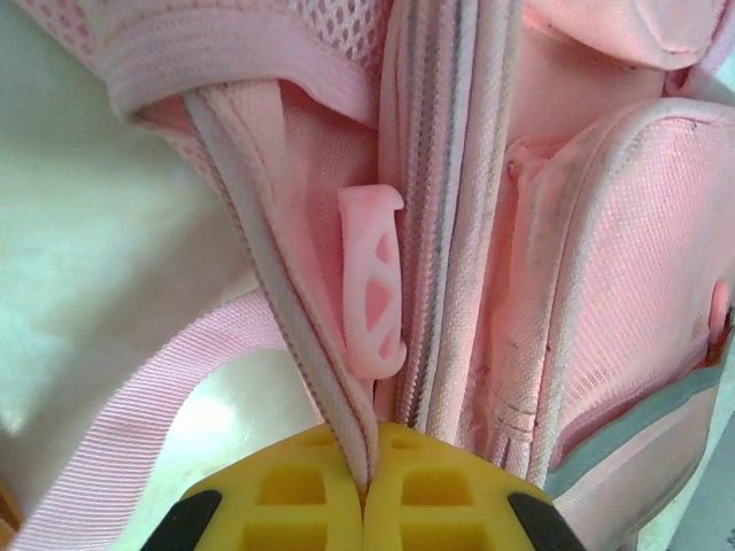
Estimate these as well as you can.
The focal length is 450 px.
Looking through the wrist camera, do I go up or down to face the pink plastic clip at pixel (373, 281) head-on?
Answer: up
